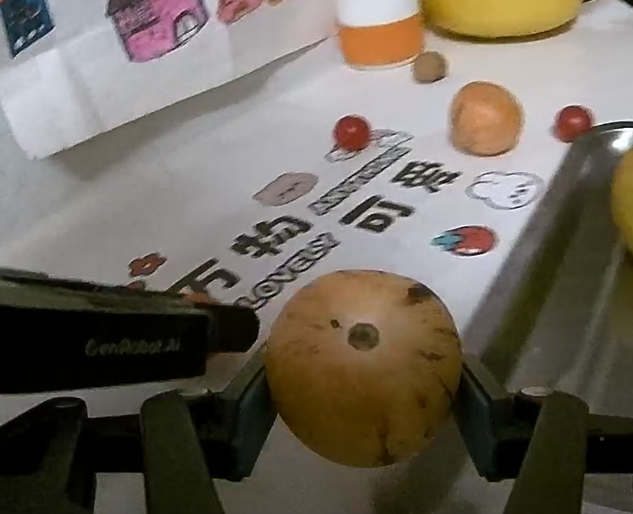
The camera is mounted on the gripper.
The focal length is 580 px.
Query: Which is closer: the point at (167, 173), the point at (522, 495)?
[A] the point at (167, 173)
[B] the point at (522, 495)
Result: B
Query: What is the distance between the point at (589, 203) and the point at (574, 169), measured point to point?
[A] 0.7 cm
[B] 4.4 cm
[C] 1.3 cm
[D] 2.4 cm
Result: D
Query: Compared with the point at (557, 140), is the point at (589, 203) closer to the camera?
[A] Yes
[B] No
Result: A
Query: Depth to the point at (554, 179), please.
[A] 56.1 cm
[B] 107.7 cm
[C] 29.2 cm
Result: C
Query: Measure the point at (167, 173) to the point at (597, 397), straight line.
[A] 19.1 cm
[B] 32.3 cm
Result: B
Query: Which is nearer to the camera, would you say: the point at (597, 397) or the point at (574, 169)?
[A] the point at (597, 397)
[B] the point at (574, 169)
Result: A
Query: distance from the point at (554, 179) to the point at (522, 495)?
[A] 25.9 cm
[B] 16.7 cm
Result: A
